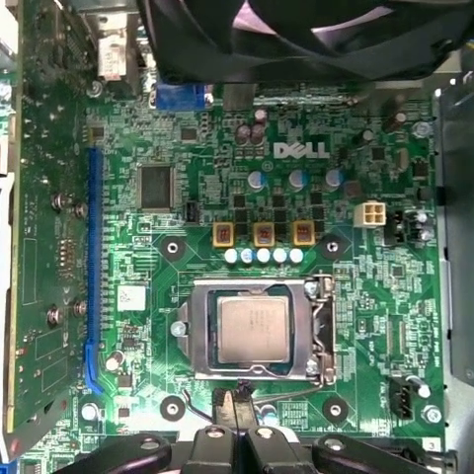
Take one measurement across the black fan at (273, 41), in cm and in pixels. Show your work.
Real span: about 9.3 cm
Endpoints: (151, 41), (462, 41)
Span in the image = 462 - 151 = 311 px
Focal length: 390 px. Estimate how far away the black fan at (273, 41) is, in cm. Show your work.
Depth = focal length * real span / span in the image = 390 * 9.3 / 311 = 11.7 cm
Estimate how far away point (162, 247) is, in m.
0.19
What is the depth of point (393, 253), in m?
0.18
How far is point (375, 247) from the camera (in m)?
0.18
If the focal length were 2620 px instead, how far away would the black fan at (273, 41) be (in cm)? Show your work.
Depth = focal length * real span / span in the image = 2620 * 9.3 / 311 = 78.3 cm
